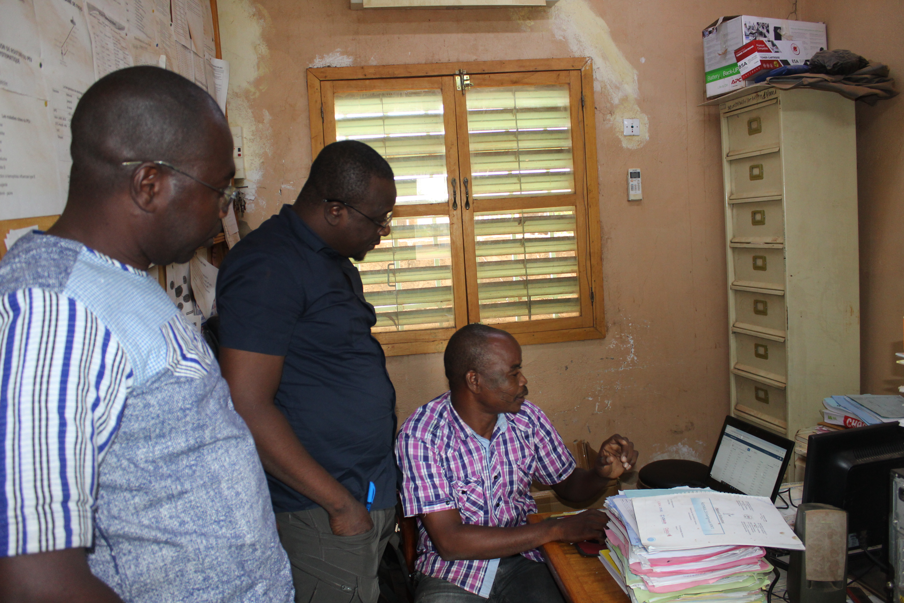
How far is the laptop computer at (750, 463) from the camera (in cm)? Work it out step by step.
Edges: (715, 449), (784, 473)
True span ≈ 21.8 cm
Span in pixels = √((784 − 715)² + (473 − 449)²) = 73 px
Focal length ≈ 570 px
Distance from the camera = focal length × true span ÷ span in pixels = 570 × 21.8 ÷ 73 = 170.2 cm
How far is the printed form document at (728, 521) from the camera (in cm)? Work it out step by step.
Edges: (636, 520), (785, 521)
True span ≈ 32.8 cm
Span in pixels = √((785 − 636)² + (521 − 520)²) = 149 px
Distance from the camera = focal length × true span ÷ span in pixels = 570 × 32.8 ÷ 149 = 125.5 cm
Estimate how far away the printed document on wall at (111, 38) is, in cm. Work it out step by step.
Edges: (102, 0), (114, 71)
True span ≈ 20.4 cm
Span in pixels = √((114 − 102)² + (71 − 0)²) = 72 px
Distance from the camera = focal length × true span ÷ span in pixels = 570 × 20.4 ÷ 72 = 161.5 cm
